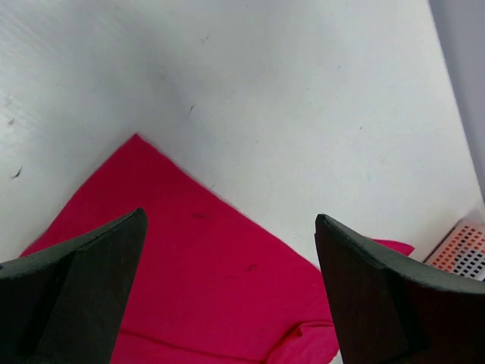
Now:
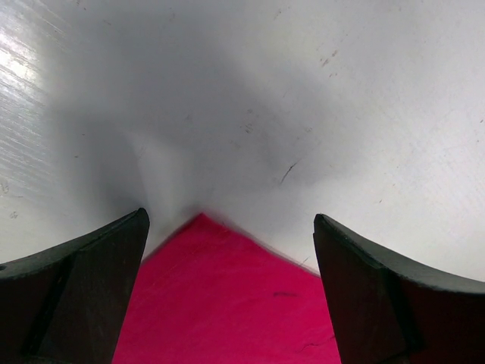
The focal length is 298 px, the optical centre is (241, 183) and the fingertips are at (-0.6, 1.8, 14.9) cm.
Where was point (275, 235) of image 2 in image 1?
[187, 160]
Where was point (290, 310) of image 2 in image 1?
[209, 234]
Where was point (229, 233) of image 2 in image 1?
[157, 154]
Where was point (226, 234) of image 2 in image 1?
[153, 153]
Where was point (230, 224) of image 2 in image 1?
[156, 146]
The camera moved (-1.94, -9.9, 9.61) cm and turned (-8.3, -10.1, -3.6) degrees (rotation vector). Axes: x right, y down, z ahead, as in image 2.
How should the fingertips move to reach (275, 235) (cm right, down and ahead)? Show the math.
Same point in image 1: (187, 160)
Lens distortion: small
Corrected for the turn = (187, 160) rotated by (8.3, 10.1, 3.6) degrees = (242, 115)
Shift in y = 115 - 235 = -120 px
Pixels from centre = 115 - 183 = -68 px
Depth = (focal length * move down - pixels from centre * move ahead) / shift = (298 * (-9.9) - (-68) * 9.61) / (-120) = (-2950.2 - (-653.48)) / (-120) = -2296.72 / (-120) = 19.1 cm
Right of the camera = (x - centre x) * depth / focal length = (275 - 241) * 19.1 / 298 = 2.2 cm
Down from the camera = (y - centre y) * depth / focal length = (235 - 183) * 19.1 / 298 = 3.3 cm
Offset = (right, down, depth) - fingertips = (2.2, 3.3, 19.1) - (-0.6, 1.8, 14.9) = (2.8, 1.5, 4.2) cm
Between the fingers? no
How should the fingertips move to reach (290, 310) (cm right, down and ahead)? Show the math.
Same point in image 1: (209, 234)
Lens distortion: small
Corrected for the turn = (209, 234) rotated by (8.3, 10.1, 3.6) degrees = (260, 190)
Shift in y = 190 - 310 = -120 px
Pixels from centre = 190 - 183 = 7 px
Depth = (focal length * move down - pixels from centre * move ahead) / shift = (298 * (-9.9) - 7 * 9.61) / (-120) = (-2950.2 - 67.27) / (-120) = -3017.47 / (-120) = 25.1 cm
Right of the camera = (x - centre x) * depth / focal length = (290 - 241) * 25.1 / 298 = 4.1 cm
Down from the camera = (y - centre y) * depth / focal length = (310 - 183) * 25.1 / 298 = 10.7 cm
Offset = (right, down, depth) - fingertips = (4.1, 10.7, 25.1) - (-0.6, 1.8, 14.9) = (4.7, 8.9, 10.2) cm
Between the fingers? no
